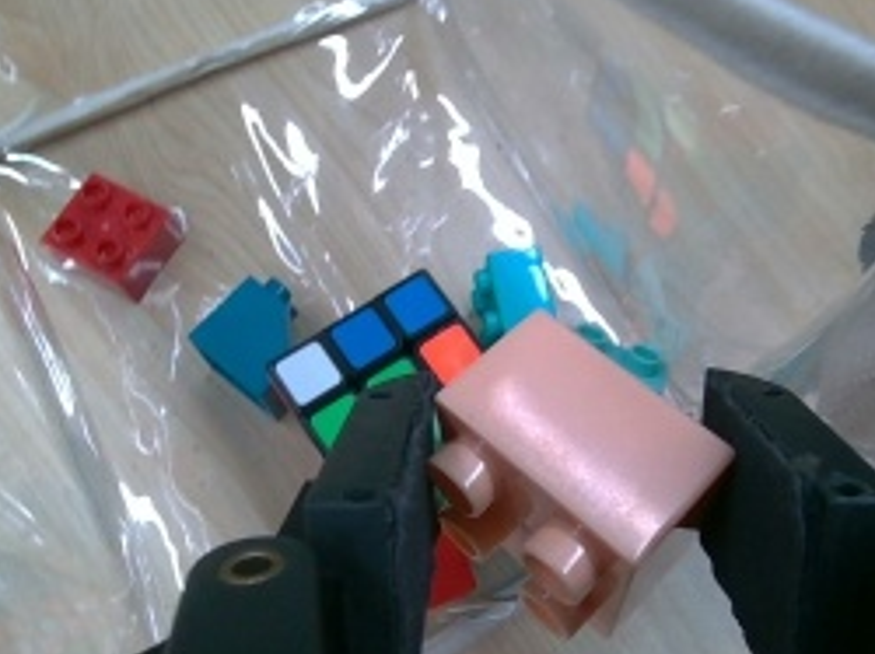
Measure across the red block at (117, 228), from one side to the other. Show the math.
Physical size ≈ 3.1 cm
Edges: (93, 271), (139, 192)
Size in the image = √((139 − 93)² + (271 − 192)²) = 91 px
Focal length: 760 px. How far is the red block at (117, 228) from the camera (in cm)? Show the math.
Distance from the camera = focal length × physical size ÷ size in the image = 760 × 3.1 ÷ 91 = 25.9 cm
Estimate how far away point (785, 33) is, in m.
0.086
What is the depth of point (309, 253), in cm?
28.8
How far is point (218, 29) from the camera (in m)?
0.311
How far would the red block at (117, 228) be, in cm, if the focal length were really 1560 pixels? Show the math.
Distance from the camera = focal length × physical size ÷ size in the image = 1560 × 3.1 ÷ 91 = 53.1 cm
